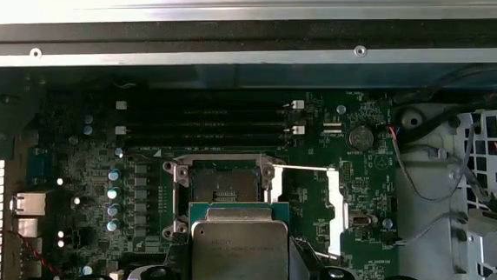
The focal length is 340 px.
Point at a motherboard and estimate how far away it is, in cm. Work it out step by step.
Location: (123, 160)
Edges: (43, 194), (393, 178)
Span in the image = √((393 − 43)² + (194 − 178)²) = 350 px
Physical span ≈ 28.3 cm
Depth = focal length × physical span ÷ span in the image = 340 × 28.3 ÷ 350 = 27.5 cm
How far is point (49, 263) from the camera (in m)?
0.277
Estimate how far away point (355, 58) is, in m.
0.143
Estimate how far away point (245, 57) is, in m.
0.144
